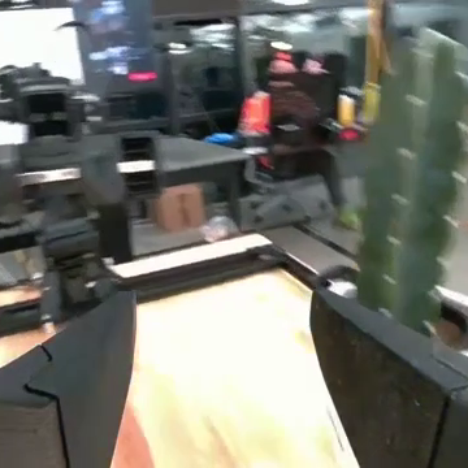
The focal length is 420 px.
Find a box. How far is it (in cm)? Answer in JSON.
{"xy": [176, 209], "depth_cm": 344.7}
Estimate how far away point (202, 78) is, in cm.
360.6
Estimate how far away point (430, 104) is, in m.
0.279
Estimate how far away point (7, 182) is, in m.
0.365
